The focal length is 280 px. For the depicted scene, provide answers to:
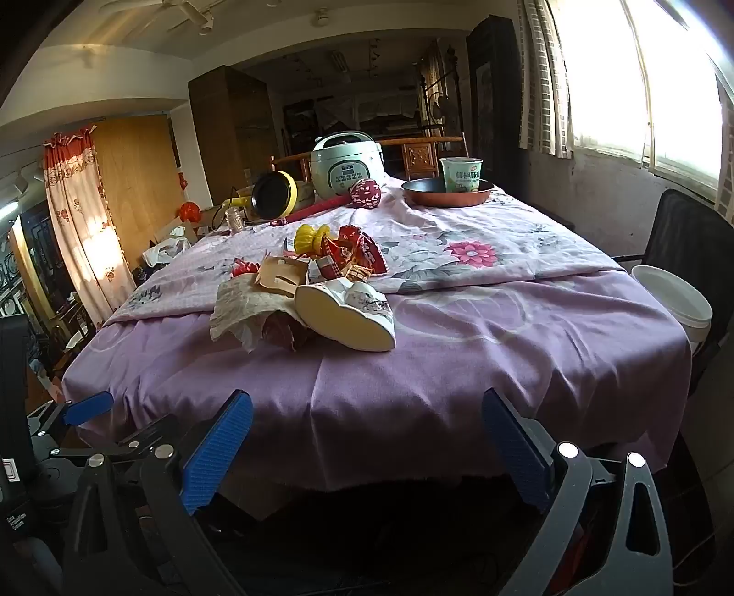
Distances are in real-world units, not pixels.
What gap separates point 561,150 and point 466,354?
1.52 metres

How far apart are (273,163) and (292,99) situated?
155.13 inches

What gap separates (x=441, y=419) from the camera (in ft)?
0.63

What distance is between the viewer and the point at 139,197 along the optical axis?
61.36 inches

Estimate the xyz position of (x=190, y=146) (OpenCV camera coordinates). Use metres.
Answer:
(-1.720, -1.592, 1.960)

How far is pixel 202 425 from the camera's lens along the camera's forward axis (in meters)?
0.08

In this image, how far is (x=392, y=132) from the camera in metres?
4.40

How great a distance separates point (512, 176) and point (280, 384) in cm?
209.2

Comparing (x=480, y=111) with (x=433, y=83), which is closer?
(x=480, y=111)

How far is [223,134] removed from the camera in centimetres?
195.1

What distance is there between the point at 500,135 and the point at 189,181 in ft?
9.07

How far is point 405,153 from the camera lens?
4.411 feet

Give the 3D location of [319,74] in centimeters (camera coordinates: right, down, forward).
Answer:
(-76.5, -364.8, 313.0)

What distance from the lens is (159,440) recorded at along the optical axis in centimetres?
12.5

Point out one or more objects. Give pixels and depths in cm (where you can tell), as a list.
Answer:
- black chair (688, 239)
- paper cup (461, 174): 60.0 cm
- white bucket (675, 298)
- frying pan (445, 197): 62.2 cm

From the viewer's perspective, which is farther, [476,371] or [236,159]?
[236,159]

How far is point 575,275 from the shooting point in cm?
31.6

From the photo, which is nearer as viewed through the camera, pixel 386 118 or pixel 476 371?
pixel 476 371
